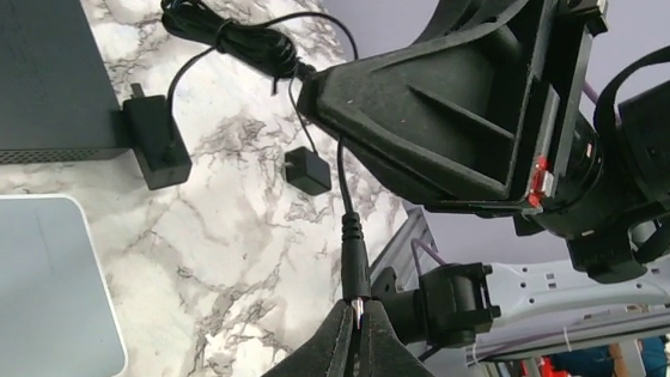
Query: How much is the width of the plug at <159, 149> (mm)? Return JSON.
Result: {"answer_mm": 27}
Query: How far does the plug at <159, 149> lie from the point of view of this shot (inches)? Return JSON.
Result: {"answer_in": 11.7}
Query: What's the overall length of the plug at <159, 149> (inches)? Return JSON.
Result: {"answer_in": 2.8}
